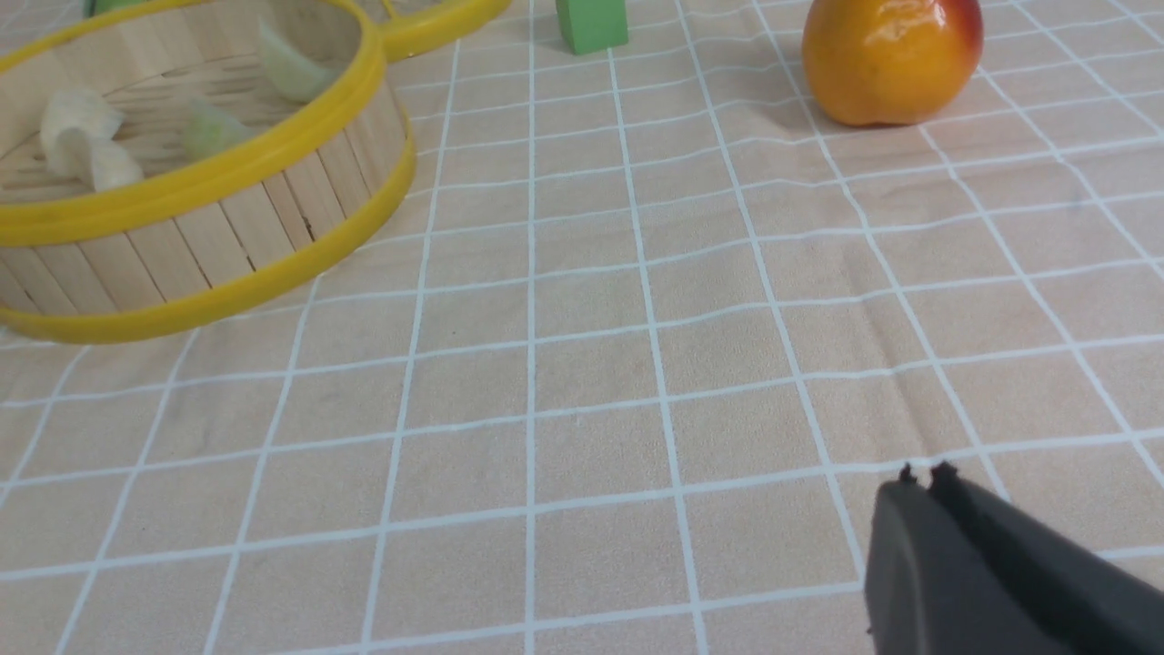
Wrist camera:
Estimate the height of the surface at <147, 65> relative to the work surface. 4 cm
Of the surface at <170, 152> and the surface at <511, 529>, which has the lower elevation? the surface at <511, 529>
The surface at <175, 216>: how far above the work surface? 5 cm
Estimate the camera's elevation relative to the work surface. 22 cm
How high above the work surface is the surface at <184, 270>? 3 cm
